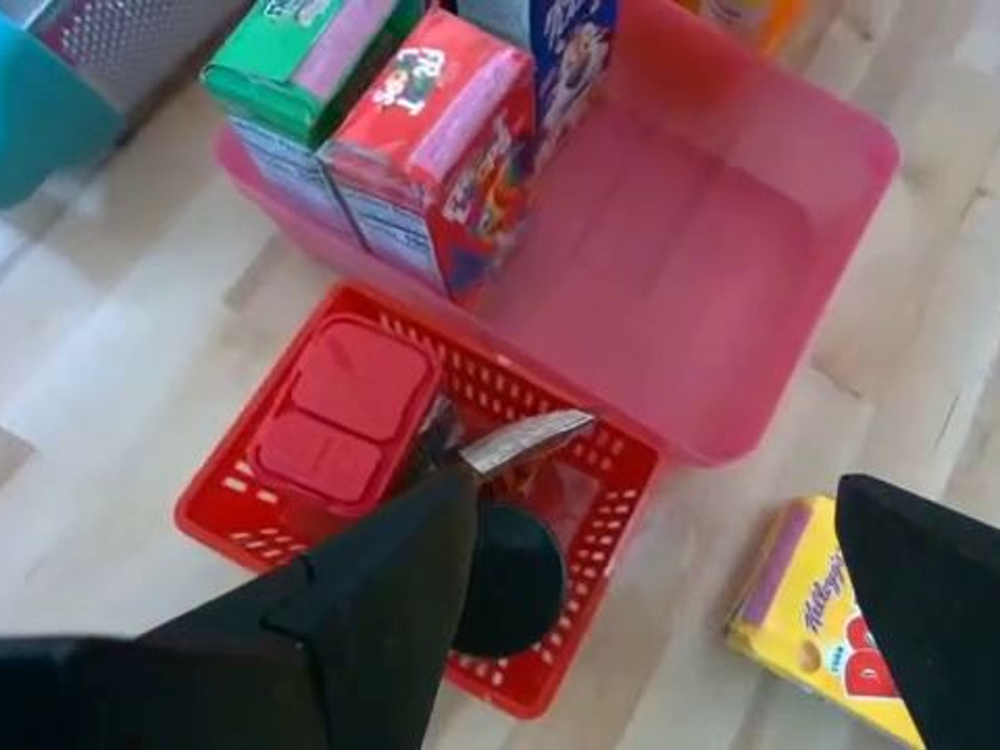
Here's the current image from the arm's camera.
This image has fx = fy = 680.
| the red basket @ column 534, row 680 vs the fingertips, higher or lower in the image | lower |
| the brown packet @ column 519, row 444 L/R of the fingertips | left |
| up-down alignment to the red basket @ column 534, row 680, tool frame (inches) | down: 5.1 |
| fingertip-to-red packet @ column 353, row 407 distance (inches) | 6.0 |
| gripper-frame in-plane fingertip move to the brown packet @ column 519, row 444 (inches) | left: 1.4; down: 1.5 |
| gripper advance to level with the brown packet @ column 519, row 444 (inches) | 4.0 |
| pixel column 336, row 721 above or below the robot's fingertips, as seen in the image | below |
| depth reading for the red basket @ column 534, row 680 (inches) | 9.5 |
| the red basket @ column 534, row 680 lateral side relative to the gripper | left |
